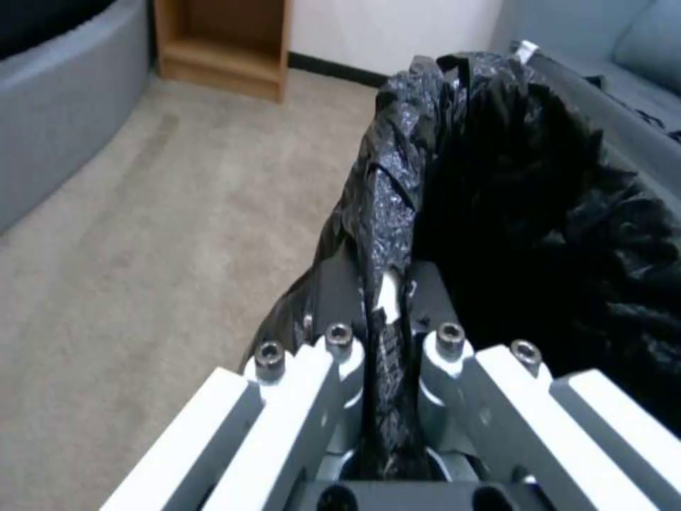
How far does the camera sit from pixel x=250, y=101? Approx. 1158 millimetres
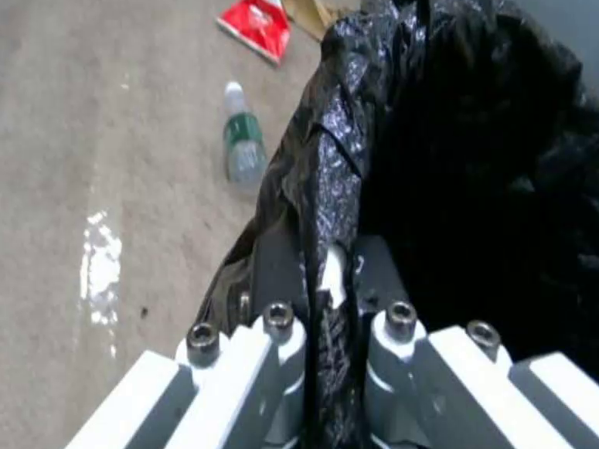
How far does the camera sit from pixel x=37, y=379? Approx. 373 millimetres
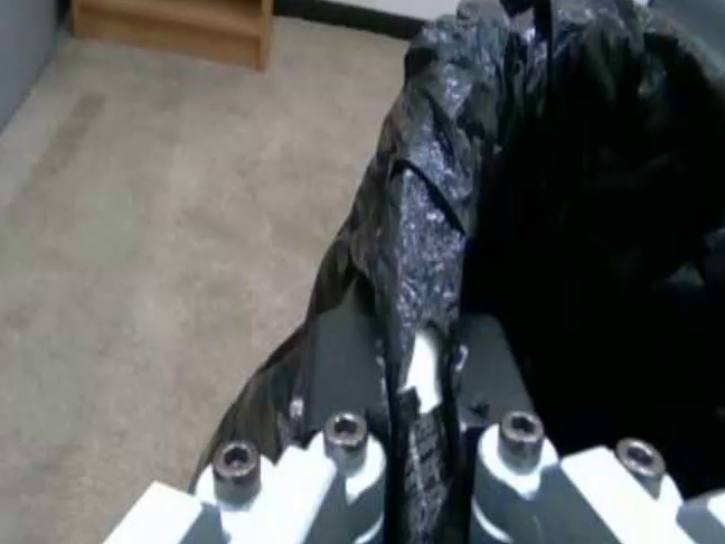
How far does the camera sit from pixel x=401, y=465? Approx. 96 millimetres
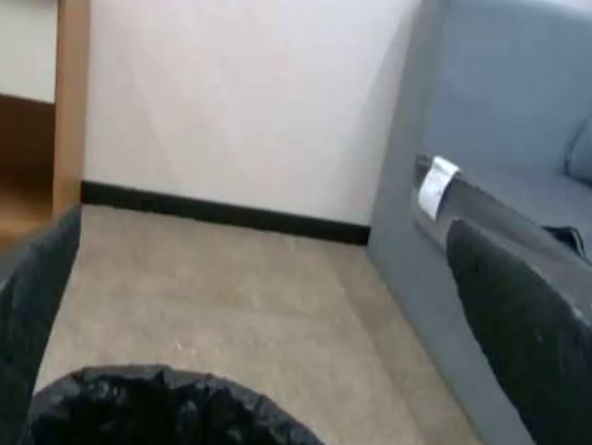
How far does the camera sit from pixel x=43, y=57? Approx. 820 millimetres
